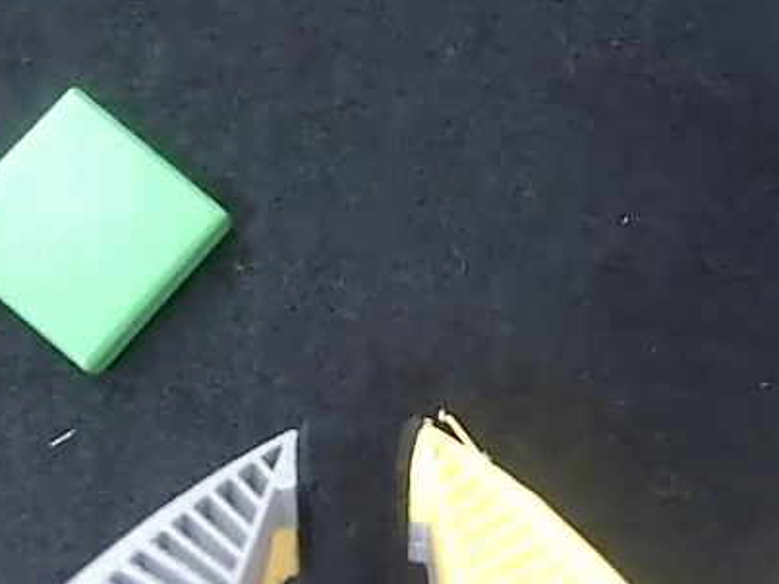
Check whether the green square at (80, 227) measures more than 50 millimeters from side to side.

No.

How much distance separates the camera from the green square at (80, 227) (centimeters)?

Roughly 14.0 centimeters from the viewpoint.

